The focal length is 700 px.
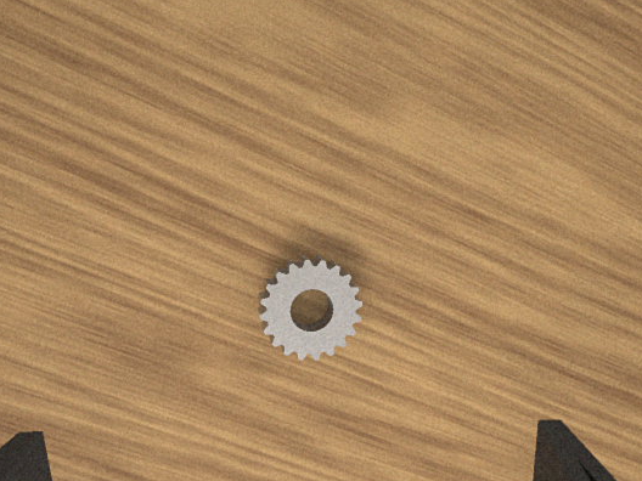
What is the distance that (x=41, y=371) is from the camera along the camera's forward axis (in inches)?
7.01

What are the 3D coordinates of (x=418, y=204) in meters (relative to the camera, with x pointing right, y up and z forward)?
(0.027, 0.010, 0.188)

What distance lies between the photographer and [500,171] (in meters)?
0.190

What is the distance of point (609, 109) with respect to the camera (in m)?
0.193

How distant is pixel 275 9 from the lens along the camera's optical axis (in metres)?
0.175

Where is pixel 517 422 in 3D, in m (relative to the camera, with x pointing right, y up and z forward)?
(0.058, -0.054, 0.202)

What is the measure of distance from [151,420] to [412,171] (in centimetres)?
9.5

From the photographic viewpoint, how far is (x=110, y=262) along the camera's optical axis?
177mm

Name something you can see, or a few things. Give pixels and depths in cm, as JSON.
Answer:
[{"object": "gear", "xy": [320, 329], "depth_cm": 18.0}]

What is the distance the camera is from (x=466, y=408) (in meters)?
0.199

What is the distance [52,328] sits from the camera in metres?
0.177

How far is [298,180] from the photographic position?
7.15 inches
